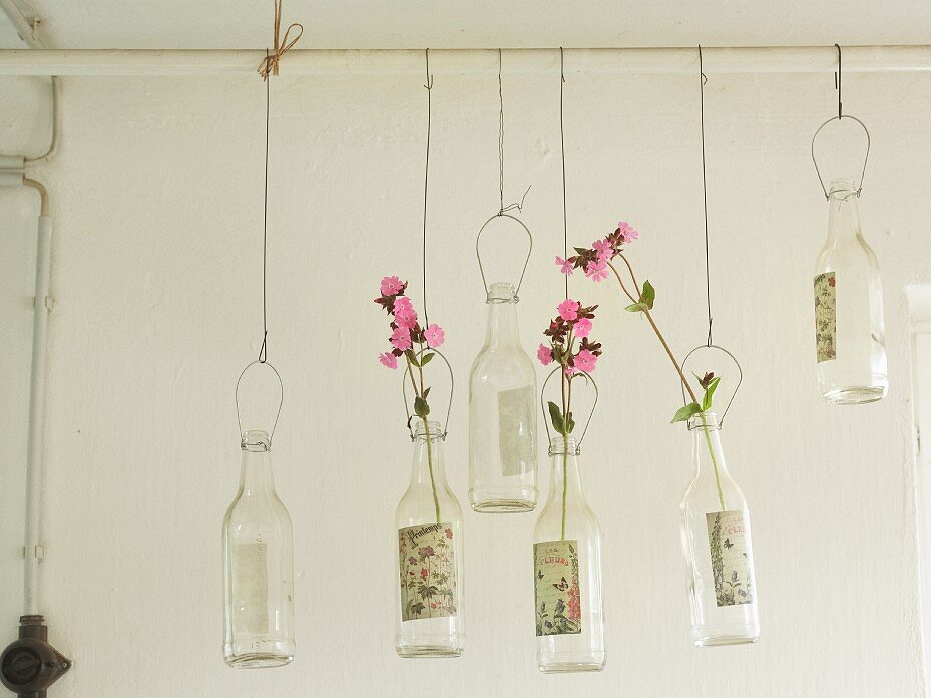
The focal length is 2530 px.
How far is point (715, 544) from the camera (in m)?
2.332
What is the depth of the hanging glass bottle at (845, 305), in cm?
238.7
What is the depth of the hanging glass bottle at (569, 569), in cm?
233.6
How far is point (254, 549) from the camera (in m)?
2.380
